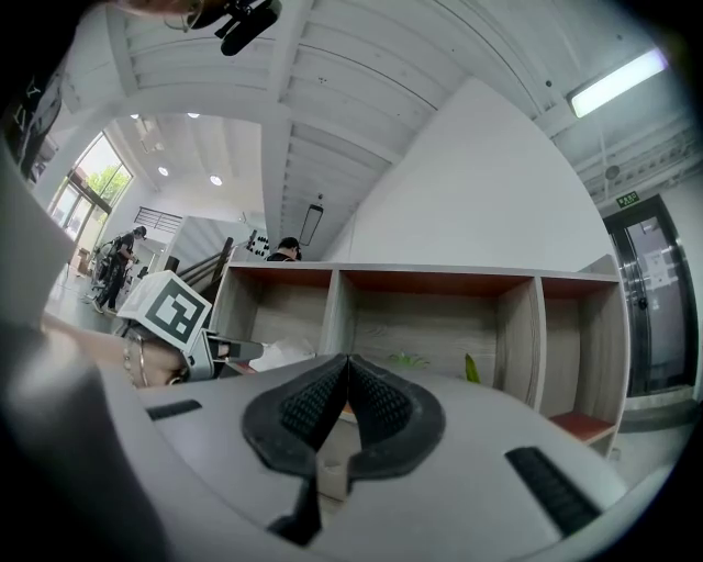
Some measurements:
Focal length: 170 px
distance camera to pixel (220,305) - 0.34 m
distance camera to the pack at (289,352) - 0.28 m
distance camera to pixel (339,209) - 2.37 m
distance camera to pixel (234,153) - 2.51 m
